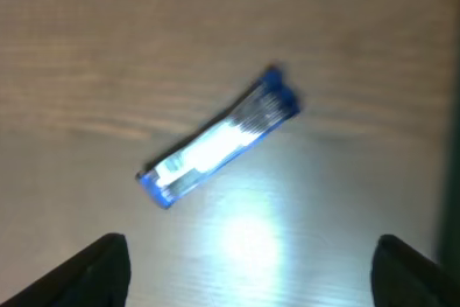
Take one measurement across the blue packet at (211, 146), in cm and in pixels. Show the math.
Real size ≈ 13.8 cm
Opposite edges: (150, 196), (288, 86)
Size in pixels = √((288 − 150)² + (196 − 86)²) = 176 px
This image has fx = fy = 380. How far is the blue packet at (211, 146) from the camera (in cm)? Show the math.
Distance = focal length × real size / size in pixels = 380 × 13.8 / 176 = 29.8 cm
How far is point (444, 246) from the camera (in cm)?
27.2
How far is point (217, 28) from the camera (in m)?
0.287
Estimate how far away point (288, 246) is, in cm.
30.8
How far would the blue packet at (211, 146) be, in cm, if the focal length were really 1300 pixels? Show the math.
Distance = focal length × real size / size in pixels = 1300 × 13.8 / 176 = 101.9 cm
